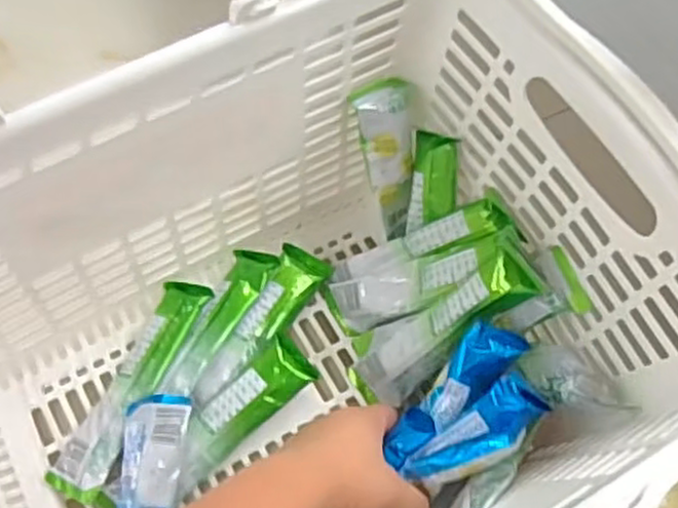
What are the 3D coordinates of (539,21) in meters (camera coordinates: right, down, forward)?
(0.108, -0.126, 0.428)

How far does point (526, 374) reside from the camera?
1.662ft

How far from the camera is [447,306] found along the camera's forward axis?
1.654 feet

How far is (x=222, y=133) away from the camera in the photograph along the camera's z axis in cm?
47.0

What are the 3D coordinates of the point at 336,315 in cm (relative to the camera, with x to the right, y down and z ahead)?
(-0.2, 4.6, 57.7)

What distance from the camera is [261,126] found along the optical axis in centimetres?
48.6

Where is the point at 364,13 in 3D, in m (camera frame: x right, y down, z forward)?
(0.015, -0.142, 0.461)

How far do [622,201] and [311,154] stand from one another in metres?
0.212

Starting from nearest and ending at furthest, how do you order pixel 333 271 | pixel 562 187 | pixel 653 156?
pixel 653 156
pixel 562 187
pixel 333 271

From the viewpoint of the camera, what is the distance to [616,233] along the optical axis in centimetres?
43.8

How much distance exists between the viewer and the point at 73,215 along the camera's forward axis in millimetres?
448

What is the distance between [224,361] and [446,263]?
0.168 metres

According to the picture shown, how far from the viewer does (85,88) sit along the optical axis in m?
0.394

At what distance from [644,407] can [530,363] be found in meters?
0.076

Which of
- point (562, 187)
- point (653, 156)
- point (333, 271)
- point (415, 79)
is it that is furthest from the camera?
point (333, 271)

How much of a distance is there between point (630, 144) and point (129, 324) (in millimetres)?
355

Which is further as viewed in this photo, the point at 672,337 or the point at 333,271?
the point at 333,271

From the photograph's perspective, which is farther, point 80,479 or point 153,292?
point 153,292

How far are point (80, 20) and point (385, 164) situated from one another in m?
0.325

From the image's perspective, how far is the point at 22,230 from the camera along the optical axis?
43.1 cm

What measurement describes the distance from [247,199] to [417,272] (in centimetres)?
12.9

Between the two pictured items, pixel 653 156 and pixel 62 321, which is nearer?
pixel 653 156

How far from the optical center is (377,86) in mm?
518
